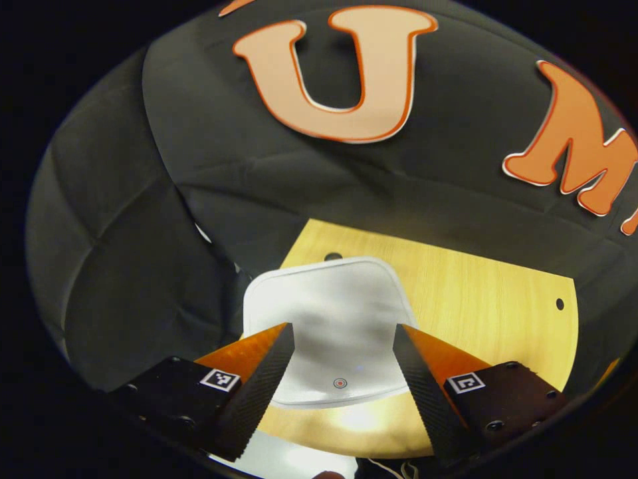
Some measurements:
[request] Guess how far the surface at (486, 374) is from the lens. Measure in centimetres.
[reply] I'd say 5.3cm.
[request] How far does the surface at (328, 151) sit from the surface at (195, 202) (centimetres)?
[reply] Roughly 47.8cm.
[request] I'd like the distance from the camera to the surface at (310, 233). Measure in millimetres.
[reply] Close to 718mm.
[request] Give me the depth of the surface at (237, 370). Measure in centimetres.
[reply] I'd estimate 8.2cm.
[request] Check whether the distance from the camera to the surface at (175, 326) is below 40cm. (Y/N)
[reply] N
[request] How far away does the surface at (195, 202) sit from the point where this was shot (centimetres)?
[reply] The camera is 60.7cm from the surface at (195, 202).
